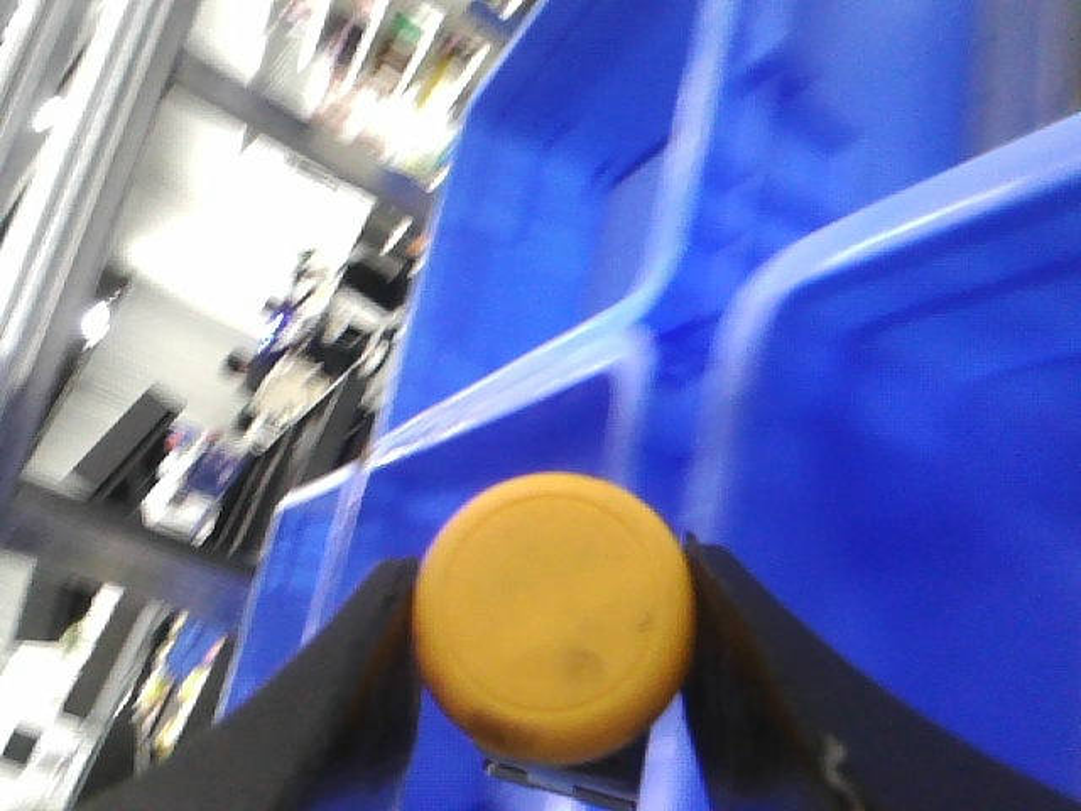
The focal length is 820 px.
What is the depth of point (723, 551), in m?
0.11
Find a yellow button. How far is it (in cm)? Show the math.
Location: (553, 607)
Edge pixels: (554, 473), (554, 762)
Span in the image = 762 - 473 = 289 px
Real span ~ 3.3 cm
Depth = focal length * real span / span in the image = 820 * 3.3 / 289 = 9.4 cm
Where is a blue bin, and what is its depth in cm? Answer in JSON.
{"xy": [887, 468], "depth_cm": 24.8}
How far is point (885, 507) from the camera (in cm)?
24.5
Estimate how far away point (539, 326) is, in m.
0.74
